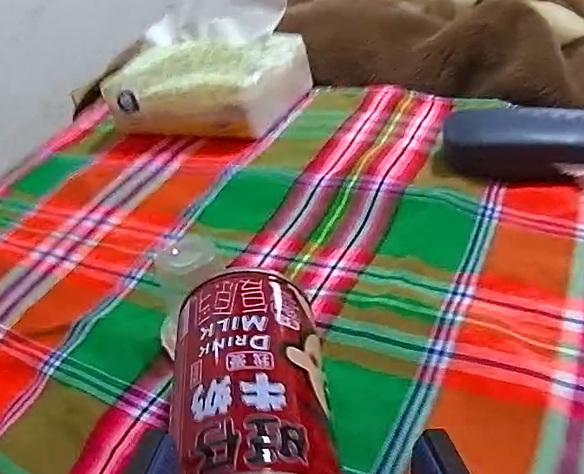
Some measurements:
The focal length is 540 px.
How much further from the lens than the red milk can seen at column 255, row 408 is the point at column 336, row 140 (mm)? Tell me briefly.
About 205 millimeters.
How far away does the point at column 143, row 316 sit from the point where this was shot (mm)? Tell me briefly.
Roughly 242 millimeters from the viewpoint.
For this image, determine the depth of the point at column 270, row 316. [mm] Answer in a sentence.
The depth is 165 millimeters.
How far from the red milk can seen at column 255, row 408 is the plaid tablecloth seen at column 563, row 343 (mm)? Tell me briefly.
About 131 millimeters.
